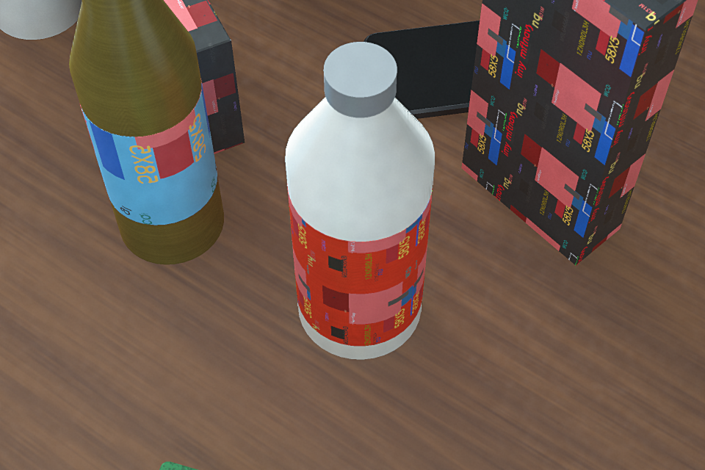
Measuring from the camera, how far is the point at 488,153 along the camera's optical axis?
2.126ft

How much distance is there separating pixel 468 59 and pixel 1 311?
316 mm

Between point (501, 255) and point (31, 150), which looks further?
point (31, 150)

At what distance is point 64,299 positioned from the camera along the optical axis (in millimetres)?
635

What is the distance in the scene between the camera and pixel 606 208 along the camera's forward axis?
0.61 m

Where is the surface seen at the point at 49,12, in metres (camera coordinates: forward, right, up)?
(0.727, -0.190, 0.140)

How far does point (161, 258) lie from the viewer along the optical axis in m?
0.64

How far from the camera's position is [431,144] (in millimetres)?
522

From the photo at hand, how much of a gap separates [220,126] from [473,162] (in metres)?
0.15

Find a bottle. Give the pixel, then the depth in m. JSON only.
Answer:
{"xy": [360, 208], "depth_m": 0.500}

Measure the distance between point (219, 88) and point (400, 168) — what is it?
183mm

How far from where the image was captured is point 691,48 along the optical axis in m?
0.73

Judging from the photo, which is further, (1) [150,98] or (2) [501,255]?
(2) [501,255]

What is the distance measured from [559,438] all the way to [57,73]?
0.38 meters

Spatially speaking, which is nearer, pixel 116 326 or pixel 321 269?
pixel 321 269

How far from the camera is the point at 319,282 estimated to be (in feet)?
1.84

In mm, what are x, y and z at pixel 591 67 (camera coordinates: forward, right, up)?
(531, 110, 77)

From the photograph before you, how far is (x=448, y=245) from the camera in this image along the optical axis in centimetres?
65.3
